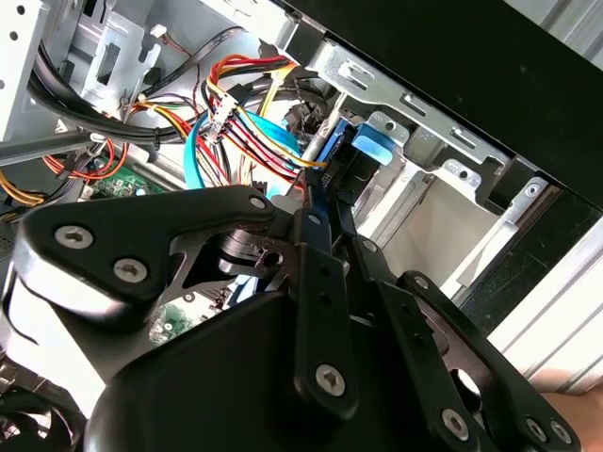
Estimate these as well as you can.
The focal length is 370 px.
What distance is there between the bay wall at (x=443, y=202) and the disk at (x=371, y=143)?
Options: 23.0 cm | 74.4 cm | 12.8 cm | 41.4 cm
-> 12.8 cm
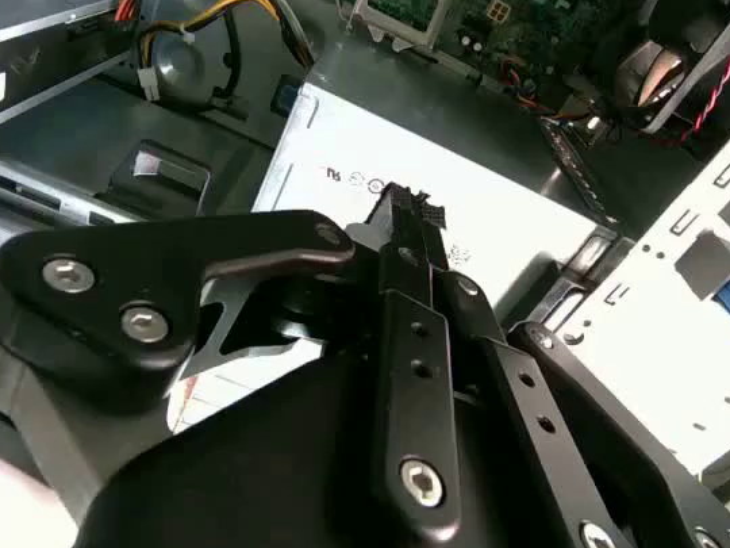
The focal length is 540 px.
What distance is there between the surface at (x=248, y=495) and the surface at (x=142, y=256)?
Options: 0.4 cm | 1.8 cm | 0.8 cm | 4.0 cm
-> 4.0 cm
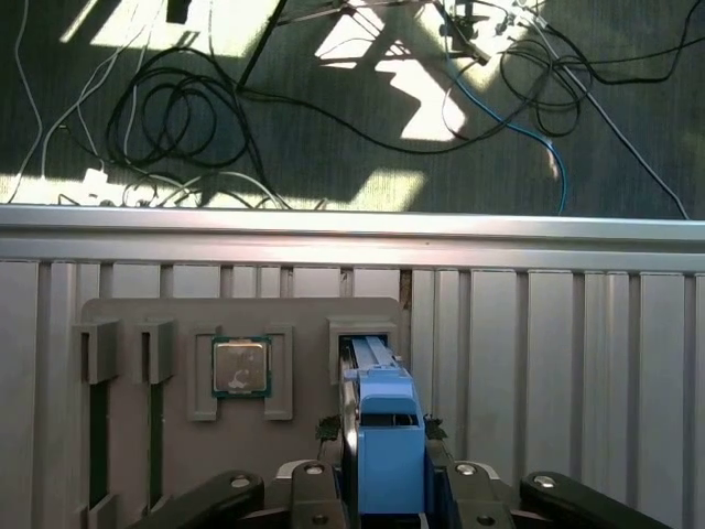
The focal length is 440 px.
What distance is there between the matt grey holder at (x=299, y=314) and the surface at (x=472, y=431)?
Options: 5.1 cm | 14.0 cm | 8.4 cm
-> 14.0 cm
